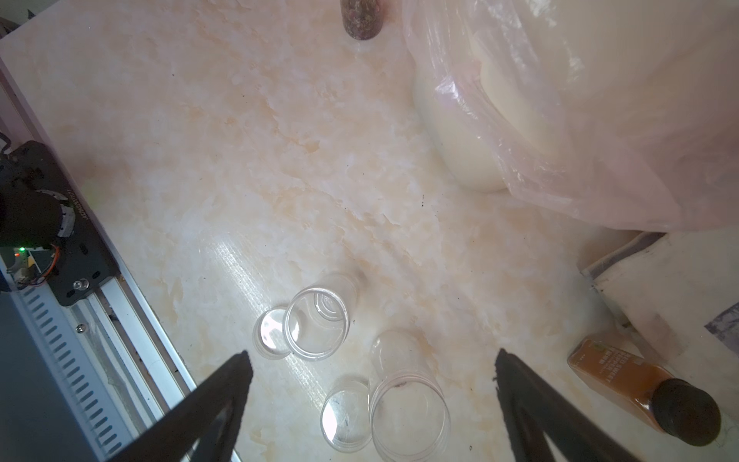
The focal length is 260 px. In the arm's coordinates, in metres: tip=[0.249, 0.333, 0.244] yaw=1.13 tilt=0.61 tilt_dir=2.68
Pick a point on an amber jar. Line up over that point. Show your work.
Amber jar: at (676, 408)
Going straight down, the gripper lands at: (370, 295)
Offset right in the image ~ 0.250 m
Offset up in the image ~ -0.071 m
Image right, in the arm's axes = (cos(yaw), sin(yaw)) = (cos(1.13), sin(1.13)) = (0.427, 0.904)
Image up, in the arm's axes = (-sin(yaw), cos(yaw)) = (-0.904, 0.427)
Move = offset right * image right + offset up * image up = 0.250 * (0.427, 0.904) + (-0.071) * (-0.904, 0.427) = (0.171, 0.196) m
Goal = tip + move = (0.249, 0.333) + (0.171, 0.196) = (0.420, 0.529) m
Length of the move = sqrt(0.171**2 + 0.196**2) = 0.260 m
Lined up before the move (within 0.02 m)? 0.260 >= 0.02, so no
